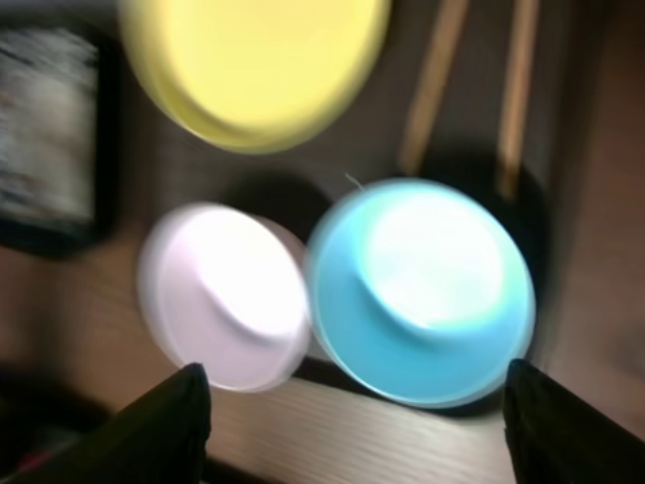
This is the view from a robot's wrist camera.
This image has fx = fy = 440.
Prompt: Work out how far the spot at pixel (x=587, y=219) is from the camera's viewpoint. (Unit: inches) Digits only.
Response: 9.1

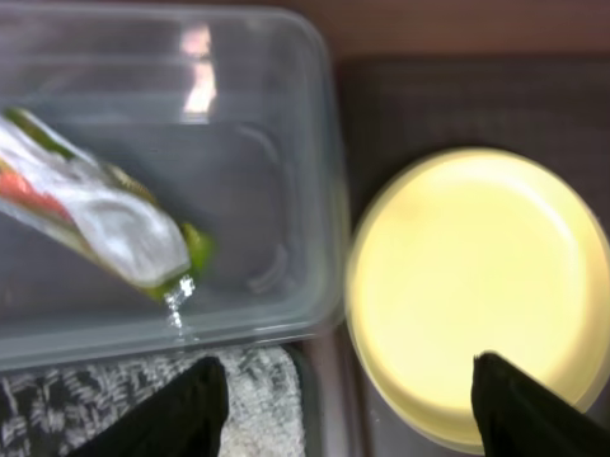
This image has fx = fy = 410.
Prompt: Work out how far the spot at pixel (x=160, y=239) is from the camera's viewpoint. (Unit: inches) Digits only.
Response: 8.8

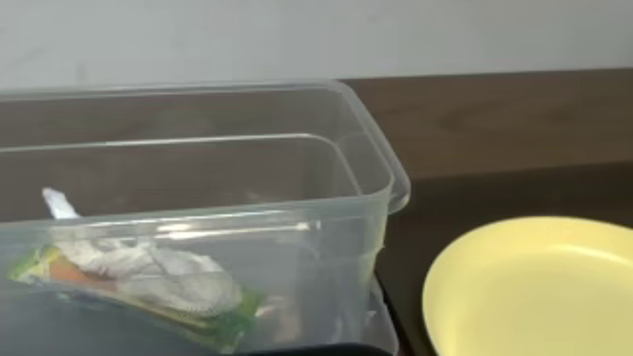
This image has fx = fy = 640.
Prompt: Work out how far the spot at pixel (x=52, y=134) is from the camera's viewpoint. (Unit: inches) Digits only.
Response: 13.5

